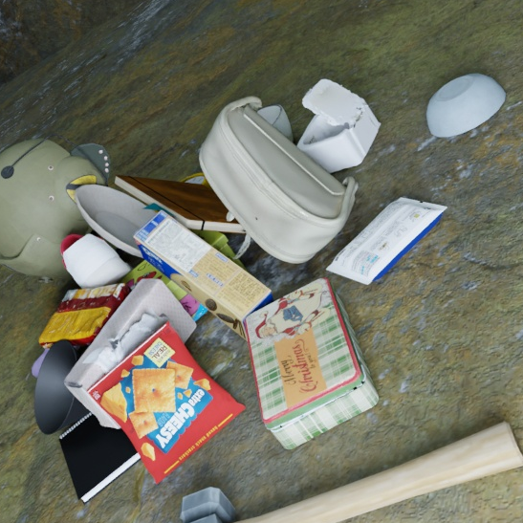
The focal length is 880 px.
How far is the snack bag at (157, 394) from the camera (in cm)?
101.9
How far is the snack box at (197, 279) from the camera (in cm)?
112.2
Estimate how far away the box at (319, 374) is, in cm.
95.0
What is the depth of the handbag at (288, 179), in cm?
116.7
